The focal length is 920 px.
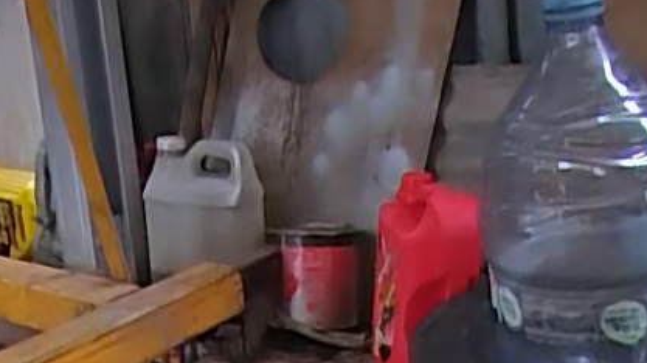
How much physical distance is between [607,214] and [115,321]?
0.645 meters

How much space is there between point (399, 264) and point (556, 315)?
40.1 centimetres

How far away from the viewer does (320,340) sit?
4.687 feet

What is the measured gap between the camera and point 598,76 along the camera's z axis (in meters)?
0.786

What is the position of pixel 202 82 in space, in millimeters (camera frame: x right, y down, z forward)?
(-227, -185, 1753)

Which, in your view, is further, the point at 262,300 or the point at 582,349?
the point at 262,300

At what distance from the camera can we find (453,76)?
123.0cm

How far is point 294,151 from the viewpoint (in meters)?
1.506

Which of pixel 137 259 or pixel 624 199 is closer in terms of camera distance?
pixel 624 199

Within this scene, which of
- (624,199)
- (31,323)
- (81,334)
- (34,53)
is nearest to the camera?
(624,199)

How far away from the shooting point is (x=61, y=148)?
143.3 cm

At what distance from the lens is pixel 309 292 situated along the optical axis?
1.421m

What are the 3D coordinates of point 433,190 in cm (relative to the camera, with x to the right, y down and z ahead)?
(14.0, 1.1, 116.0)

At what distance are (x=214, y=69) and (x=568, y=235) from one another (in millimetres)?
936

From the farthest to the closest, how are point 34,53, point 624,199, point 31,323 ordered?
point 34,53, point 31,323, point 624,199

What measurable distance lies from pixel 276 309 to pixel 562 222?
65.2 centimetres

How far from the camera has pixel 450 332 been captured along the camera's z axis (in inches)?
39.06

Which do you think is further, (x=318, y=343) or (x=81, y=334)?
(x=318, y=343)

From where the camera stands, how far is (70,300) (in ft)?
4.179

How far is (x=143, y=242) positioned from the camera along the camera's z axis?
153.7 cm

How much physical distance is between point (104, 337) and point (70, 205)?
0.396m

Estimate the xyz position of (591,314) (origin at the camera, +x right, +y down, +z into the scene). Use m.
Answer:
(0.250, 0.123, 0.835)

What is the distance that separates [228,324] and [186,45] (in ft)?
2.040
